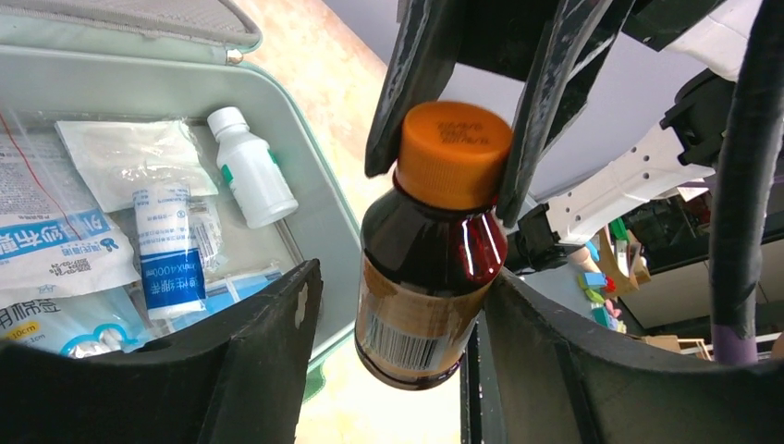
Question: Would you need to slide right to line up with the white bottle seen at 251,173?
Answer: no

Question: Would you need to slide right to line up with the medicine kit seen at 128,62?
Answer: no

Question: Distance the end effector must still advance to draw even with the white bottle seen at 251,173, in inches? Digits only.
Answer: 6.1

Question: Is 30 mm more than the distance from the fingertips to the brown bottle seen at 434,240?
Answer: no

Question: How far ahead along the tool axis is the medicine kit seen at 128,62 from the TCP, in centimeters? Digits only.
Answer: 15.0

